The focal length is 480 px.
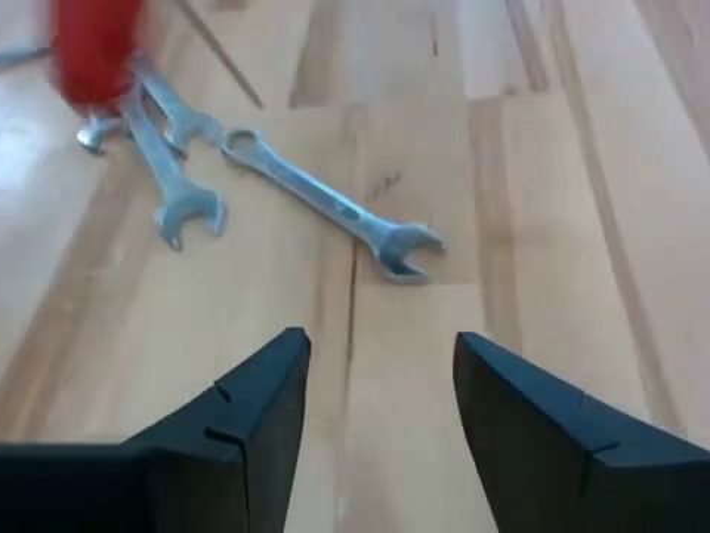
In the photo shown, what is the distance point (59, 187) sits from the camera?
0.766 ft

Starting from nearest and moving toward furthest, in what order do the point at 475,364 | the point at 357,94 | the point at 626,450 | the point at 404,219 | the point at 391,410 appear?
the point at 626,450 → the point at 475,364 → the point at 391,410 → the point at 404,219 → the point at 357,94

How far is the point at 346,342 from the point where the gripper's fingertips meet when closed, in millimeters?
55

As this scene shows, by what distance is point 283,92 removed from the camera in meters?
0.252

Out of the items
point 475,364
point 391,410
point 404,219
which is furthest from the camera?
point 404,219

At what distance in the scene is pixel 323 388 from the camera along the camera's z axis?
0.510 feet

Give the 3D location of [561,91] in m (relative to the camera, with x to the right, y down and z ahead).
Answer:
(0.094, -0.080, 0.221)

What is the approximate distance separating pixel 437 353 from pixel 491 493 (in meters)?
0.073

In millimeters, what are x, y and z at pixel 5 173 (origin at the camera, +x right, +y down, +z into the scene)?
(-187, -49, 247)

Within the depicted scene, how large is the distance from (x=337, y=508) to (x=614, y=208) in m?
0.143

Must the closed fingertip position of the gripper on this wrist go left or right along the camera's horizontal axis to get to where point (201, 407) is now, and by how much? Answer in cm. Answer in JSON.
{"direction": "left", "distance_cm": 2.8}

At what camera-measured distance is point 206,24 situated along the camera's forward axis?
12.04 inches

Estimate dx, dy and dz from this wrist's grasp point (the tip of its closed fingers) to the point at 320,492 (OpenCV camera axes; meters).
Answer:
(-0.016, 0.045, 0.028)

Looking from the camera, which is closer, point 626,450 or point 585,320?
point 626,450

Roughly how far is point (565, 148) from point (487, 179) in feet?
0.118

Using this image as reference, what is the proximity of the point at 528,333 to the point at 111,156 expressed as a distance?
21.5 centimetres

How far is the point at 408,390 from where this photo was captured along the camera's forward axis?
0.152 m

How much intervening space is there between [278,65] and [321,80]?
0.031 m

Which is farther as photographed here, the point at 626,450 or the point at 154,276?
the point at 154,276

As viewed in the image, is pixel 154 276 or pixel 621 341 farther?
pixel 154 276

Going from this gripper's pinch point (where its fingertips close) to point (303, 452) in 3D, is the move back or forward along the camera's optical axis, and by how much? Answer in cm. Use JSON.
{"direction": "forward", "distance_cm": 3.5}

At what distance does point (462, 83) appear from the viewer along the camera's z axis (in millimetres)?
235

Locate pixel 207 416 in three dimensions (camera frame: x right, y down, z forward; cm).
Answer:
(-2.0, 2.1, 6.5)

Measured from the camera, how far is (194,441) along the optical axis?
58 mm

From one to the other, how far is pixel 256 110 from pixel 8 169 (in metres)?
0.138

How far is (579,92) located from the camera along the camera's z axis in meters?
0.219

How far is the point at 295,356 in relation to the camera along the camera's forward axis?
88mm
